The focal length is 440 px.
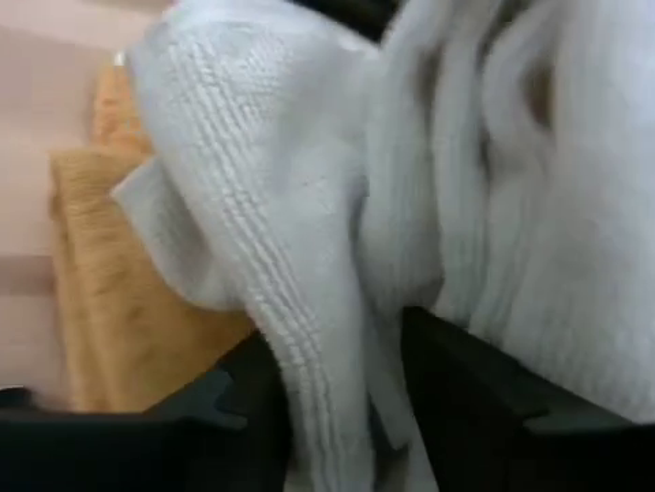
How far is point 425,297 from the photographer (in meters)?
0.104

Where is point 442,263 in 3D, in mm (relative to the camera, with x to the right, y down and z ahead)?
(25, 4, 100)

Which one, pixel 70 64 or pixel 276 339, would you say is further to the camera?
pixel 70 64

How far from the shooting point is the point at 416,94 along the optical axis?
0.326 feet

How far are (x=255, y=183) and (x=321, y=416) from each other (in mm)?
45

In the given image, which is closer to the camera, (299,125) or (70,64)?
(299,125)

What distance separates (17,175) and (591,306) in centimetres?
15.9

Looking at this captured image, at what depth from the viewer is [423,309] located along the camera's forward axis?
10.1 cm

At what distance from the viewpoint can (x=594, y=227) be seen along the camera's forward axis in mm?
75

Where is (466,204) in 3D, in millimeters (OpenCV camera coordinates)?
(28, -9, 94)

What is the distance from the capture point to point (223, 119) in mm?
86

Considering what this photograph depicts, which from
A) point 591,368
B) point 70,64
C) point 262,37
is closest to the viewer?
point 591,368

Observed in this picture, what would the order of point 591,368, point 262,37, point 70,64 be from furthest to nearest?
point 70,64 → point 262,37 → point 591,368

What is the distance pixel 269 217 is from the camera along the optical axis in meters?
0.084

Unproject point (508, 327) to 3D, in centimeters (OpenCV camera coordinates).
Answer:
(3.4, 1.5, 8.5)

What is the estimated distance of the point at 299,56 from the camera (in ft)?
0.331

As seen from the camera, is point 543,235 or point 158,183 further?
point 158,183

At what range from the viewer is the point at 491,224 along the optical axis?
91 millimetres

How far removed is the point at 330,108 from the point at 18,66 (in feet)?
0.402

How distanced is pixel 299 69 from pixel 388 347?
67 millimetres

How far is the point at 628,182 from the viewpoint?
0.074 metres

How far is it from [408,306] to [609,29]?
0.063 m
